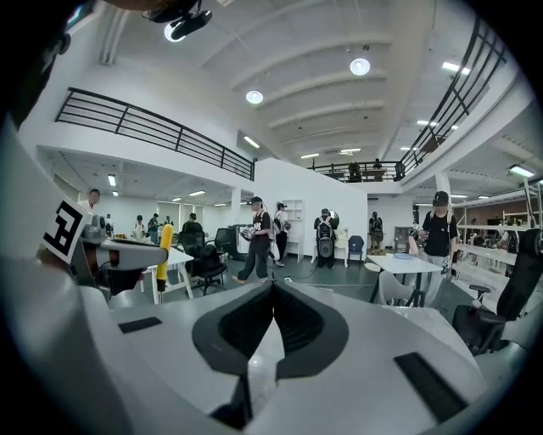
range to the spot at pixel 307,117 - 5136mm
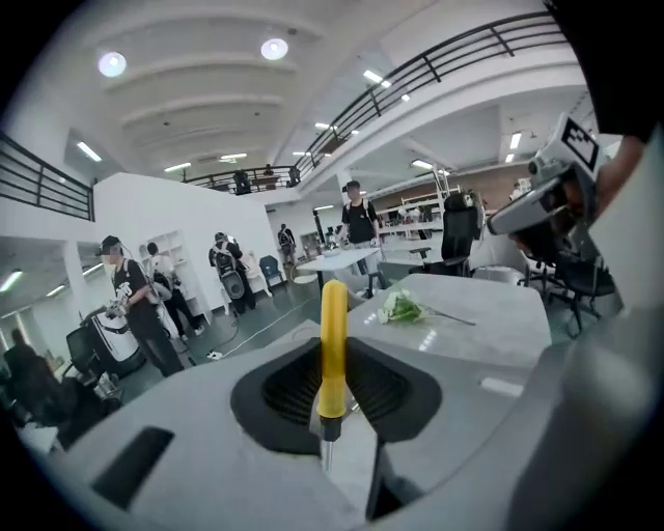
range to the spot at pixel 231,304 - 3141mm
